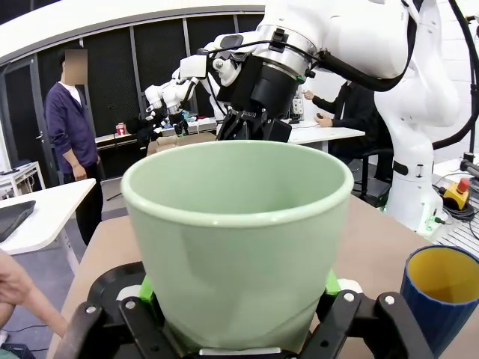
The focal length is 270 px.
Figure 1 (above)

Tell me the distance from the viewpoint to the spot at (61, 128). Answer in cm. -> Along the camera's viewing axis, the spot at (61, 128) is 147.4 centimetres out.
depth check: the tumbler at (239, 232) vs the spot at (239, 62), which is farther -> Out of the tumbler at (239, 232) and the spot at (239, 62), the one further from the camera is the spot at (239, 62).
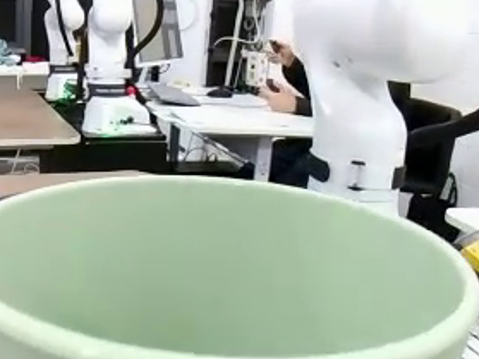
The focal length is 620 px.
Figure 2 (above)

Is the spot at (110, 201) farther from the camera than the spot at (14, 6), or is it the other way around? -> Comparing the spot at (110, 201) with the spot at (14, 6), the object at greater depth is the spot at (14, 6).
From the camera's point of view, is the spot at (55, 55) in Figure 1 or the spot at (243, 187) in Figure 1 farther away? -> Of the two, the spot at (243, 187) in Figure 1 and the spot at (55, 55) in Figure 1, the farther is the spot at (55, 55) in Figure 1.
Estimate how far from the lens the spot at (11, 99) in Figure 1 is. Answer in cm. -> The spot at (11, 99) in Figure 1 lies at roughly 356.8 centimetres from the camera.
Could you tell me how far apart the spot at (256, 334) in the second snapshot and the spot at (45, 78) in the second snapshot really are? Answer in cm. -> The spot at (256, 334) in the second snapshot and the spot at (45, 78) in the second snapshot are 333.2 centimetres apart.
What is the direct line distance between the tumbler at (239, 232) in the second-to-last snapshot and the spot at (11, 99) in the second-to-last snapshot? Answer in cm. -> distance from the tumbler at (239, 232) in the second-to-last snapshot to the spot at (11, 99) in the second-to-last snapshot is roughly 572.6 centimetres
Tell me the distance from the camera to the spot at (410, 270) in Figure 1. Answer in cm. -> The spot at (410, 270) in Figure 1 sits 18.8 centimetres from the camera.
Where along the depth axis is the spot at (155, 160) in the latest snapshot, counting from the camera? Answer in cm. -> The distance from the camera to the spot at (155, 160) in the latest snapshot comes out to 182.2 centimetres.
